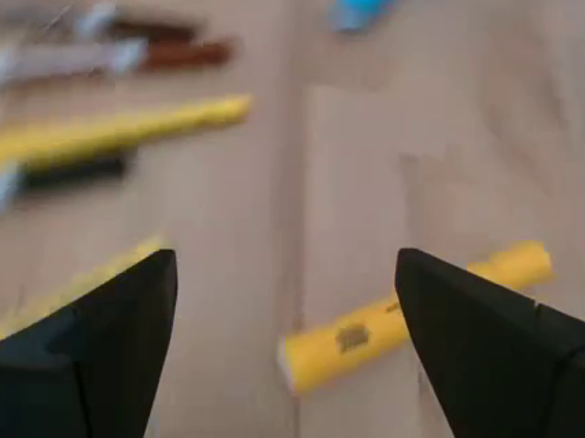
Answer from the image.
Q1. For an observer opposite the camera and looking at it, does the light blue marker at (361, 4) appear to the right of the yellow marker at (41, 144)?
A1. no

Q2. If a robot that mixes up left and right were told to grab the one on the right in this view, which of the light blue marker at (361, 4) or the yellow marker at (41, 144) would it grab?
A2. the yellow marker

